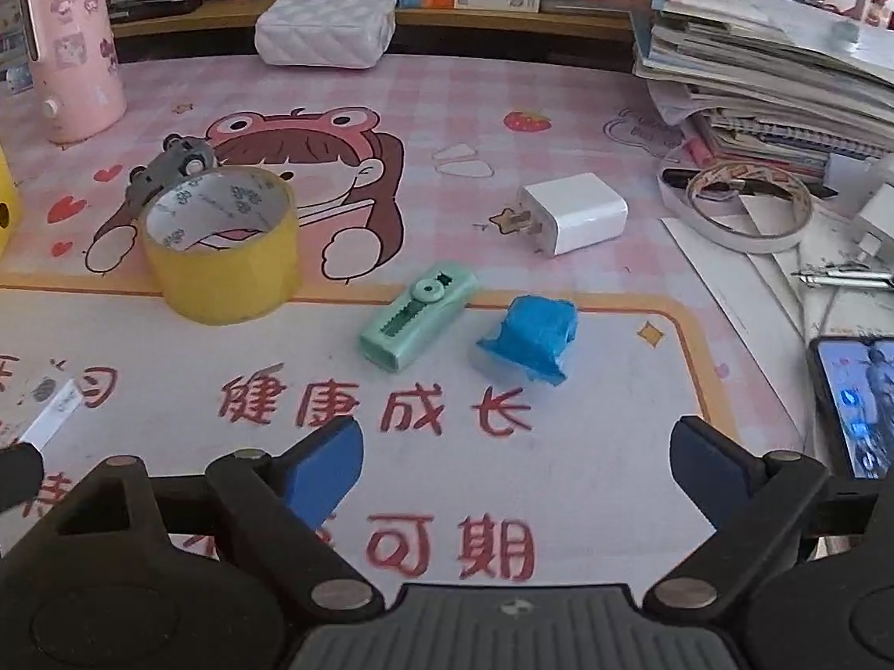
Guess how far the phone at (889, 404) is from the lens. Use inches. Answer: Approx. 9.7 inches
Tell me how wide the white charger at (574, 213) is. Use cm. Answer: Approx. 5.9 centimetres
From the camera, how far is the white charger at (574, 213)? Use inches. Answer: Approx. 12.9 inches
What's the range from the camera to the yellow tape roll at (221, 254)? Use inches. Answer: Approx. 10.0 inches
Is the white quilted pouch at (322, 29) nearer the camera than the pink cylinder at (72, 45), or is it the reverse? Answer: The pink cylinder
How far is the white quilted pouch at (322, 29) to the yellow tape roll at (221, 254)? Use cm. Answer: Approx. 32.1 centimetres
